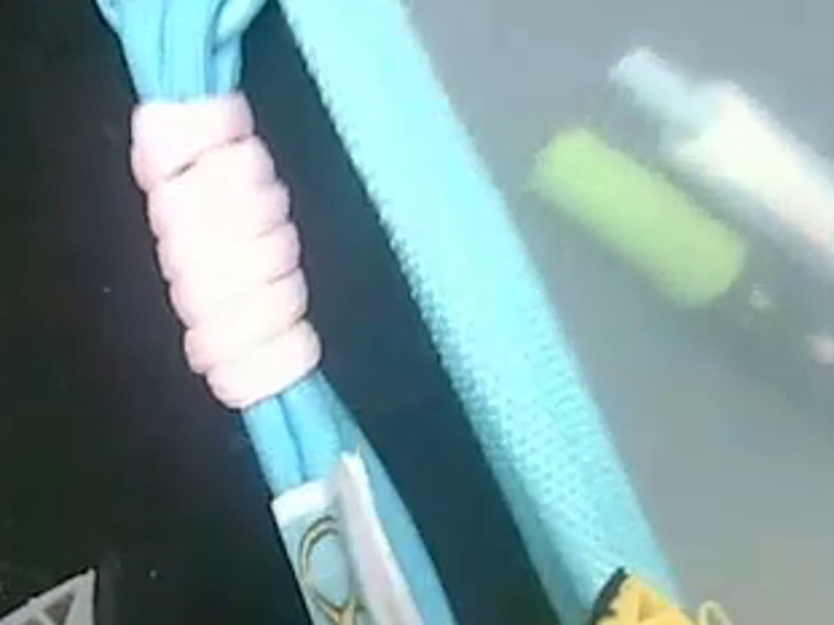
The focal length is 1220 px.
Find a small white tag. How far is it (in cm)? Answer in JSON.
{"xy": [371, 610], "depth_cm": 13.3}
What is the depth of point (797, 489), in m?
0.161
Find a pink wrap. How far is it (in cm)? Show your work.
Pixel: (221, 248)
Endpoints: (190, 104), (269, 396)
Span in pixels = √((269 - 190)² + (396 - 104)²) = 302 px
Physical span ≈ 3.3 cm
Depth = focal length × physical span / span in pixels = 1220 × 3.3 / 302 = 13.3 cm
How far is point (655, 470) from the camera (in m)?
0.160
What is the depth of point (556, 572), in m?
0.139
